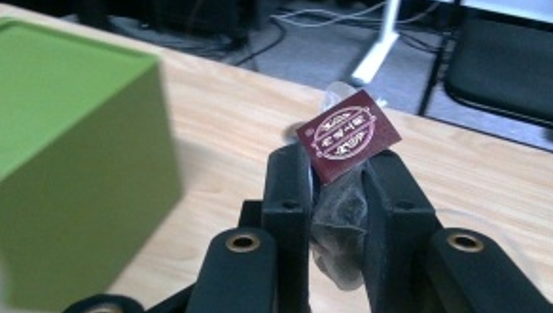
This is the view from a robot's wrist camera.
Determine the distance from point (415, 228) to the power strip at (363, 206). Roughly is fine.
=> No power strip in view
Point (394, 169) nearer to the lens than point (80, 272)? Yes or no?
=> Yes
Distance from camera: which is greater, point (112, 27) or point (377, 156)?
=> Point (112, 27)
